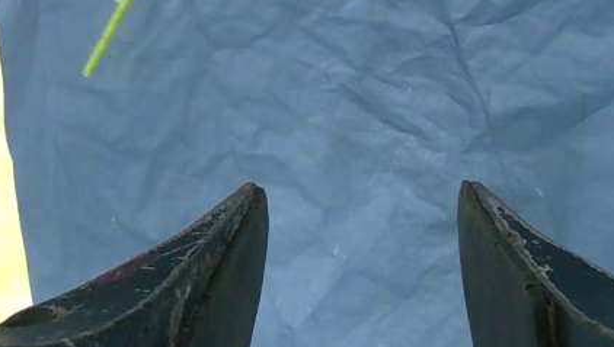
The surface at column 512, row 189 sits 251 millimetres from the camera.
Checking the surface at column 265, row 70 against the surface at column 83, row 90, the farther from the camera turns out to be the surface at column 83, row 90.
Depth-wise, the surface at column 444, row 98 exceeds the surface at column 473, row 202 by 141 millimetres.
